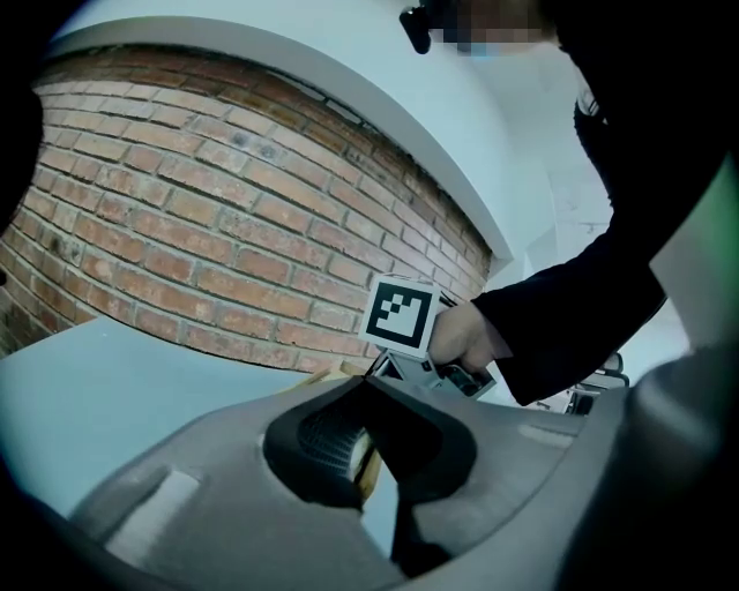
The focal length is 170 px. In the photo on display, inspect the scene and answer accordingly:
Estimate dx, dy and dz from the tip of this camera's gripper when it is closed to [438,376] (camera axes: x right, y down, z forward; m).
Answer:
(0.056, 0.019, 0.029)

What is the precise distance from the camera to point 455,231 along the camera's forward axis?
0.65 m

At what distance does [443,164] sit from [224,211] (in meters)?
0.59

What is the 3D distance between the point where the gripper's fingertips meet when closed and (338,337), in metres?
0.33

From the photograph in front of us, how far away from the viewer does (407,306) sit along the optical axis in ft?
0.50

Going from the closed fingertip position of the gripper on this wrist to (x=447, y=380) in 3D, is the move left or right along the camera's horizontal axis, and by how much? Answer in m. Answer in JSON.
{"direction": "right", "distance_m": 0.072}

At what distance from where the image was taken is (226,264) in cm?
28.3

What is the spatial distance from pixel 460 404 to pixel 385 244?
45.1 centimetres

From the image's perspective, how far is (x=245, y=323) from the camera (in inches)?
12.20

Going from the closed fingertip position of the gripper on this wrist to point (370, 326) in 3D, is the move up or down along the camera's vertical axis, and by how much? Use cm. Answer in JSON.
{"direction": "up", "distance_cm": 2.4}

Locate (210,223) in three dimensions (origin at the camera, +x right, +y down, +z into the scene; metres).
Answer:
(-0.299, -0.139, 0.256)

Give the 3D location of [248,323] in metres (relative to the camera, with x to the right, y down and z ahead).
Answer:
(-0.238, 0.059, 0.314)

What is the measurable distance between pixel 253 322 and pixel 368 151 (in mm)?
531

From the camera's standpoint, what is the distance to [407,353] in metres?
0.14

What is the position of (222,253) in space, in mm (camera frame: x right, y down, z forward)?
(-276, -80, 276)

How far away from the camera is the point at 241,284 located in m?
0.30

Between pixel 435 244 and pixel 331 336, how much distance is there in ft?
1.57

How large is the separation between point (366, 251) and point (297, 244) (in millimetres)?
176

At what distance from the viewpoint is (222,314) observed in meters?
0.28

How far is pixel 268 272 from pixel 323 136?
0.37 metres

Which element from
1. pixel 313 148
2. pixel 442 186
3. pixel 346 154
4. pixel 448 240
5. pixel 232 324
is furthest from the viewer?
pixel 448 240

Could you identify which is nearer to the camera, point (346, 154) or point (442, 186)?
point (346, 154)

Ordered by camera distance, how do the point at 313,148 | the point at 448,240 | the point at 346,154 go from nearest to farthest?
the point at 313,148 → the point at 346,154 → the point at 448,240

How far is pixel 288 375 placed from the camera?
1.125ft

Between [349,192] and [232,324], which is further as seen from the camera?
[349,192]

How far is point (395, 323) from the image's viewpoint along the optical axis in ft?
0.50

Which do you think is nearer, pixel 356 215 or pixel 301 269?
pixel 301 269
